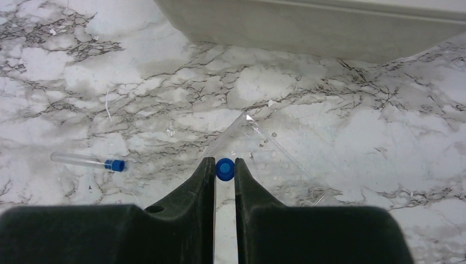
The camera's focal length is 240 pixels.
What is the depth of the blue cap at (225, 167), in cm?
14.6
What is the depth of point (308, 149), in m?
0.274
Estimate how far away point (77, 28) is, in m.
0.289
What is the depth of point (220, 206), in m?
0.273
